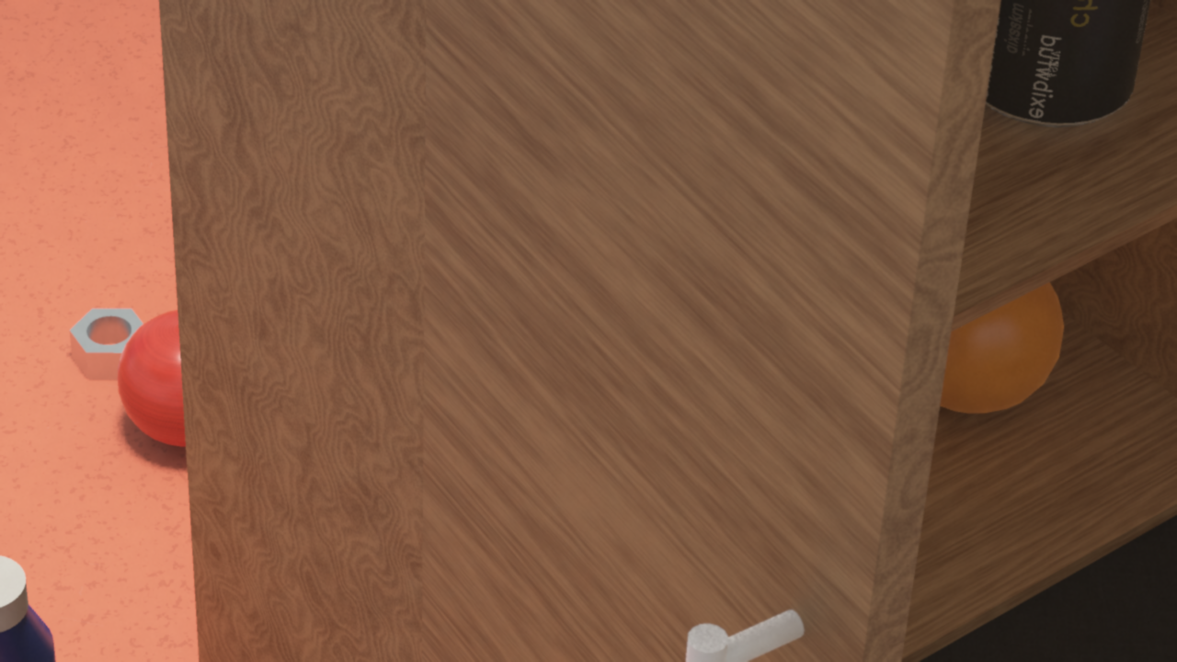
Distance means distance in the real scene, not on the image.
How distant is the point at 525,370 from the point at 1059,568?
19.26 inches

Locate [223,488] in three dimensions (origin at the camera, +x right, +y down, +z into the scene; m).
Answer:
(-0.143, 0.062, 1.221)

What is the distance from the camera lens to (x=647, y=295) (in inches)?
34.01

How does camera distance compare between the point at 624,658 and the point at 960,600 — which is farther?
the point at 960,600

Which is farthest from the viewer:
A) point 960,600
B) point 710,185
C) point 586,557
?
point 960,600

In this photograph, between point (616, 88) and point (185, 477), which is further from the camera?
point (185, 477)

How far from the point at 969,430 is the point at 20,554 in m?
0.435

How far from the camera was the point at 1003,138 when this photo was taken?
4.238 ft

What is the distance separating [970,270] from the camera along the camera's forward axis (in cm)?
122.4

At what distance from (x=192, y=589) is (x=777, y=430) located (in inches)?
22.79

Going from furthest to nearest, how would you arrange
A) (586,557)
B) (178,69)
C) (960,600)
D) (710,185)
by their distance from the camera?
(960,600) > (178,69) > (586,557) > (710,185)

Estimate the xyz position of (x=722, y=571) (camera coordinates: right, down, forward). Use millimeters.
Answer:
(38, 68, 881)

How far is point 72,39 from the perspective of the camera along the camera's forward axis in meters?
1.663

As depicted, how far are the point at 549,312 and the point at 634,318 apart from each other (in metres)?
0.052

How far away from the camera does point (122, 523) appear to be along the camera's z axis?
1383 mm

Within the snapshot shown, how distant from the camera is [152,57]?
5.425 feet

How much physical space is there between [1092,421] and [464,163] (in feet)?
1.923

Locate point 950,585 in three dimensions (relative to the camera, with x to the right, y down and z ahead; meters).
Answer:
(0.158, 0.111, 1.362)

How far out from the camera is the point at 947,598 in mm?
1356

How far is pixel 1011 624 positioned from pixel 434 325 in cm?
44.8

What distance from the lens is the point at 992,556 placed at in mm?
1376

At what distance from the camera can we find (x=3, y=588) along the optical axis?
1183 millimetres
